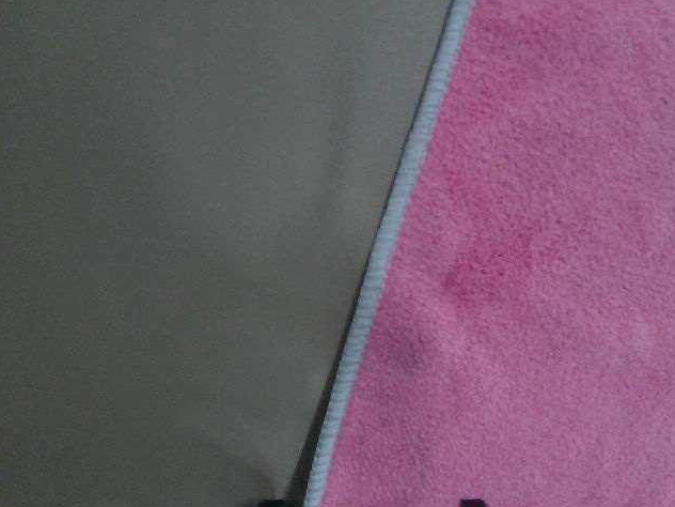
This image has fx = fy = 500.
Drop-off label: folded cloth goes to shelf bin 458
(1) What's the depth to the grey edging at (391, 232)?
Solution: Roughly 15.6 cm
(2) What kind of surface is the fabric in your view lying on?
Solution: A plain, smooth grey surface.
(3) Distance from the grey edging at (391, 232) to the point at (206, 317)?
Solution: Roughly 6.2 cm
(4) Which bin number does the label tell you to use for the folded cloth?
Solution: The folded cloth goes to bin 458.
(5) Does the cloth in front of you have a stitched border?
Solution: Yes, it does.
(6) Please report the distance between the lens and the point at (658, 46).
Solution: Roughly 17.7 cm
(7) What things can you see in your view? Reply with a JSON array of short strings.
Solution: ["pink fuzzy cloth with pale edging", "grey surface"]
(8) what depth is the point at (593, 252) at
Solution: Roughly 17.7 cm
